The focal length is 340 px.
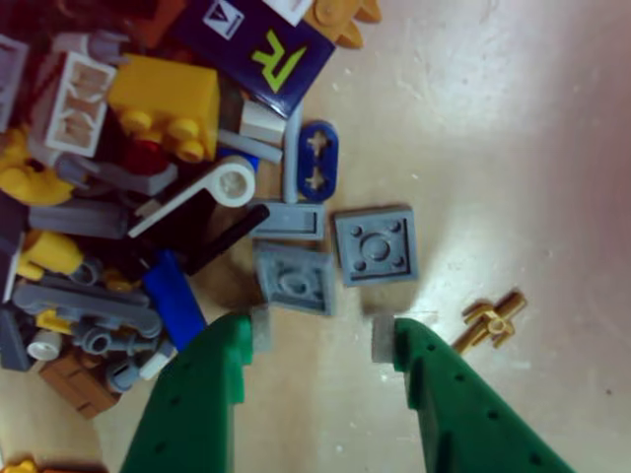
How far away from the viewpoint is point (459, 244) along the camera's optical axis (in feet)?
0.393

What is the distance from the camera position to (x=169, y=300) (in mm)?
110

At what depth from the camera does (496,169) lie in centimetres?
11.2

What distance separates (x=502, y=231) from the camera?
0.118m

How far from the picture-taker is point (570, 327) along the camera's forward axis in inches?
5.06

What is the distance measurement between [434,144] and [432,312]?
0.200ft

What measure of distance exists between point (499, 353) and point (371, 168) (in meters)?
0.088

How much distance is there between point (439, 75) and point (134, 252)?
4.18 inches

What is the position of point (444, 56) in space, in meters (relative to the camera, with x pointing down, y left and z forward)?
(-0.055, -0.039, 0.102)

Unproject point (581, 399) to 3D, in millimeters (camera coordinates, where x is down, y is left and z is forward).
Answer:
(65, -110, 139)

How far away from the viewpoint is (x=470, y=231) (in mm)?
118

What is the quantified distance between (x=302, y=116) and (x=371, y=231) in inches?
1.67

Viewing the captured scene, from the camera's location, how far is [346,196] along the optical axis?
0.377 feet

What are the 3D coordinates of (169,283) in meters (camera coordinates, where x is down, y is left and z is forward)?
(0.013, 0.046, 0.109)

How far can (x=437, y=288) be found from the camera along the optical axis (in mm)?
125

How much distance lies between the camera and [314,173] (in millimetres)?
109

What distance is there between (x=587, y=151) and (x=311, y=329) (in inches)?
4.37

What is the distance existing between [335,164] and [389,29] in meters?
0.041
